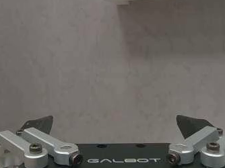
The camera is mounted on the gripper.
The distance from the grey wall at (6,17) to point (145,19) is 12.6 inches.
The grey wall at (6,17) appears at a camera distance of 23.3 inches.
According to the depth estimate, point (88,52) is 23.5 inches from the camera.
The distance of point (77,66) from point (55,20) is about 4.7 inches.
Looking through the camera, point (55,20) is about 22.9 inches away.
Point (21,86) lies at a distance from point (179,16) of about 15.9 inches.
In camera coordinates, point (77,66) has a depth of 24.4 inches.
